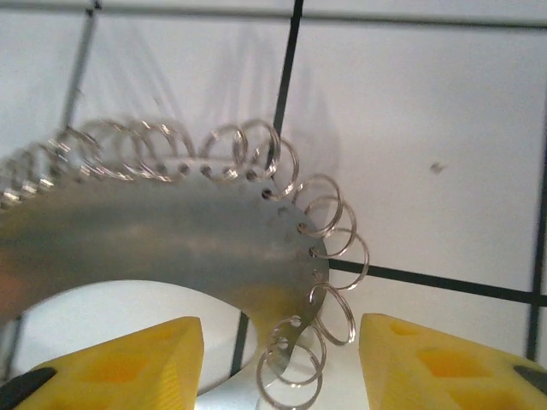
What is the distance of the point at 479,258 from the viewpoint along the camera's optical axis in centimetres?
11.9

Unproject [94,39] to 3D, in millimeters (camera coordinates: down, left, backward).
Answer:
(-81, 85, -159)

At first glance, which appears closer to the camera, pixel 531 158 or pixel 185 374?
pixel 185 374

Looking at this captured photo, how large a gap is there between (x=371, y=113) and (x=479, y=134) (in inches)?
1.59

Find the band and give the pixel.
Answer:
[163, 231]

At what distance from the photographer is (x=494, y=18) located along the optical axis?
12.9cm

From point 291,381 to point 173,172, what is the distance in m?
0.095

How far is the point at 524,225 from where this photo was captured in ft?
0.388

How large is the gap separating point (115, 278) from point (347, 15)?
0.146 m

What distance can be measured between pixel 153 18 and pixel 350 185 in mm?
119

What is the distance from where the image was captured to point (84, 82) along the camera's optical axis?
6.20 inches

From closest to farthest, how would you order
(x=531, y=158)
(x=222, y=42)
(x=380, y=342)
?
(x=380, y=342)
(x=531, y=158)
(x=222, y=42)

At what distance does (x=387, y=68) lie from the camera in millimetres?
134

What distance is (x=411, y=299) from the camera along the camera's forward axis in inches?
4.78

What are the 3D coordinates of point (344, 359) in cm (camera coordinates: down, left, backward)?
(5.5, -2.6, -12.2)

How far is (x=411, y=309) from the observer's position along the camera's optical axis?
0.121 m

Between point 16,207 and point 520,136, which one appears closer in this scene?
point 520,136

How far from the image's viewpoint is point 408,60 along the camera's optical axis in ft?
0.435
